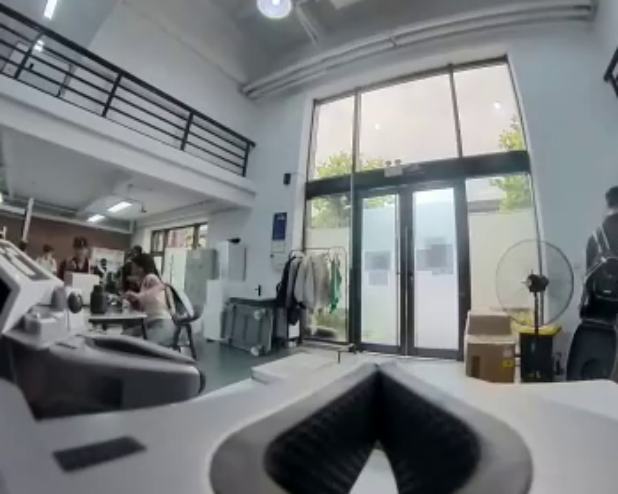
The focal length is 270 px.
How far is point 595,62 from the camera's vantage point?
1831mm

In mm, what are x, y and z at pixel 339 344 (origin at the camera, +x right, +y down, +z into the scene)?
(431, 1530, 4085)

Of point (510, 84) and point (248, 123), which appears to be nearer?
point (510, 84)

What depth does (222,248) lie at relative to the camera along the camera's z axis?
4.936 meters

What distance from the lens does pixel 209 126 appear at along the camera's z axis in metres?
4.576

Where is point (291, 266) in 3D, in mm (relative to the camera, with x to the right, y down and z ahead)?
(-264, 287, 4018)

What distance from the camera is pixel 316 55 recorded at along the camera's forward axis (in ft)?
13.340

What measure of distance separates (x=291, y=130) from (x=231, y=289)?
304.3 cm

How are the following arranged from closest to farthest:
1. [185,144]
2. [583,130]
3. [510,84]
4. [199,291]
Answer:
[583,130]
[510,84]
[185,144]
[199,291]

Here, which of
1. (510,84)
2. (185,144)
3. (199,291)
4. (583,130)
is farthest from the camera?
(199,291)

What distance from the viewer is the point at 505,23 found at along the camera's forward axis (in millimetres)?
2460

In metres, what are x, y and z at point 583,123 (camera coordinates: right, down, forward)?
(3.364, -1.573, 2.024)

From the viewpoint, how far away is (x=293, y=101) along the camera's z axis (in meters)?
4.889

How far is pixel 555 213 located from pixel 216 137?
535.7 centimetres

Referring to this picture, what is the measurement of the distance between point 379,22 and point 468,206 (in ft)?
12.067

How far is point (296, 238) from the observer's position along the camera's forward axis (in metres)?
4.512

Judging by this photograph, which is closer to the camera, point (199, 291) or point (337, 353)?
point (337, 353)

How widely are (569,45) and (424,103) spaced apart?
8.252ft

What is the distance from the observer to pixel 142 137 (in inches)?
139.63

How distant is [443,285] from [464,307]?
1.308 feet

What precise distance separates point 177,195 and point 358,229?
3.603 m

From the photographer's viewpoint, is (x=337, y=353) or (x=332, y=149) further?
(x=332, y=149)

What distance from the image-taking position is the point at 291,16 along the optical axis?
13.519ft
